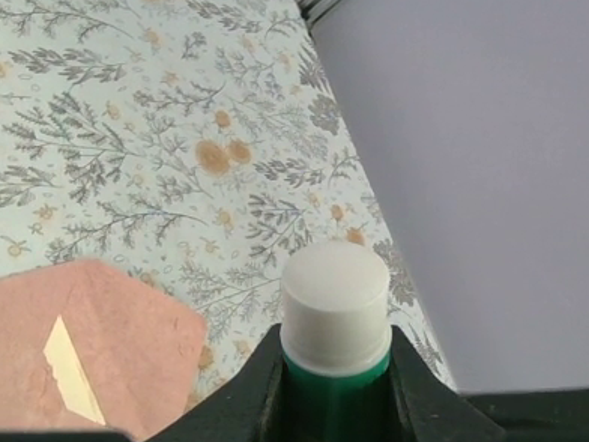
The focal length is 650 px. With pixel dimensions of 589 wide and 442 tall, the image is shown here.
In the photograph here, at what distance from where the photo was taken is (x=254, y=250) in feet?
2.152

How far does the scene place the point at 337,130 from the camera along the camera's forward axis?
0.840 meters

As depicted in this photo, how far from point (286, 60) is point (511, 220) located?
1.135 ft

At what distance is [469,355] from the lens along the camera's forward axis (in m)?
0.847

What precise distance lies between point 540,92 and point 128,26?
1.523 ft

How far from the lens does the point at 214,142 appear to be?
68.0 centimetres

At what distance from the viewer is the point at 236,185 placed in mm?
676

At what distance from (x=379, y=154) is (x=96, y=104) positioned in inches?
16.75

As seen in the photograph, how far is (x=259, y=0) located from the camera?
0.837 m

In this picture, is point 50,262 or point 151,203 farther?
point 151,203

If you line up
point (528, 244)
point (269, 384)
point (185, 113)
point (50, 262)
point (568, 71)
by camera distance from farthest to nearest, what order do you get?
point (528, 244) > point (568, 71) > point (185, 113) > point (50, 262) > point (269, 384)

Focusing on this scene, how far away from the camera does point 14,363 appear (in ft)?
1.496

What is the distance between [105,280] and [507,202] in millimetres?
496

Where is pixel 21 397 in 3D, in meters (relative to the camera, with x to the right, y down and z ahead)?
(-0.184, 0.121, 0.450)

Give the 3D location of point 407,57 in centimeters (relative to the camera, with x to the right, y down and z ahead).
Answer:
(15.2, -21.6, 85.9)

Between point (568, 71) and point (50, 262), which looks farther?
point (568, 71)

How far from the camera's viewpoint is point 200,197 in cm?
63.6

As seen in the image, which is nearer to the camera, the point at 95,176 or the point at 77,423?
the point at 77,423

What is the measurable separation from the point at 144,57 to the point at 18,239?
0.816ft

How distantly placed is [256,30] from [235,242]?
0.998 ft

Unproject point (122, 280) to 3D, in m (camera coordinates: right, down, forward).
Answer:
(-0.138, 0.049, 0.536)

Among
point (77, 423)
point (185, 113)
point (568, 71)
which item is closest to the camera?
point (77, 423)

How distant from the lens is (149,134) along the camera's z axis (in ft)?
2.055
